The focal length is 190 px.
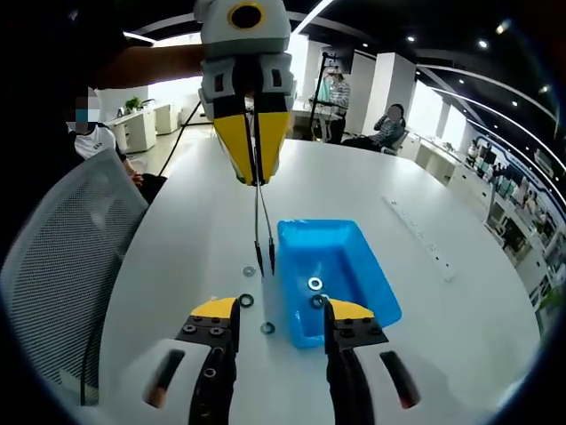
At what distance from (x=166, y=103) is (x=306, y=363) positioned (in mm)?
4517

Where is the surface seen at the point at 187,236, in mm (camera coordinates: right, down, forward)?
(-158, 38, 280)

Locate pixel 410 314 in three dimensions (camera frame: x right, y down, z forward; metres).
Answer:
(0.190, 0.150, 0.201)

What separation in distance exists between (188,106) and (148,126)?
1413mm

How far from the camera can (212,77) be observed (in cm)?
11.6

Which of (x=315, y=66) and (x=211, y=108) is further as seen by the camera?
(x=315, y=66)

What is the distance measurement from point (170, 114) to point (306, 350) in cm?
427.7

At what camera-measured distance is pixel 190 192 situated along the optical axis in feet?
1.250

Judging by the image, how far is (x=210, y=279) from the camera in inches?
8.88

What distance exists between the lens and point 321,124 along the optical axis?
7.136ft

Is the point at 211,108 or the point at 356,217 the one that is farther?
the point at 356,217

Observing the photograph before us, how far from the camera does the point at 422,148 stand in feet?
7.415

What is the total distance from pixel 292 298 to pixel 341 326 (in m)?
0.114

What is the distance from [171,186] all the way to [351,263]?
0.420 m

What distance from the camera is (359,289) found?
23.0cm

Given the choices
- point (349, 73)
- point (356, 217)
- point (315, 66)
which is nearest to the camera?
point (356, 217)

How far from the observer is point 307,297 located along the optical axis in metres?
0.221

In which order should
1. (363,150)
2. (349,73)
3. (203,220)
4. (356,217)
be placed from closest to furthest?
(203,220) → (356,217) → (363,150) → (349,73)

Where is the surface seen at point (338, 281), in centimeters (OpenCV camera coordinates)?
(7.9, 9.7, 24.5)

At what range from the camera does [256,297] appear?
0.709 feet

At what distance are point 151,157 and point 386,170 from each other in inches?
117.60

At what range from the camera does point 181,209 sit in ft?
1.089

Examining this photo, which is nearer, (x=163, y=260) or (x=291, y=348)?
(x=291, y=348)
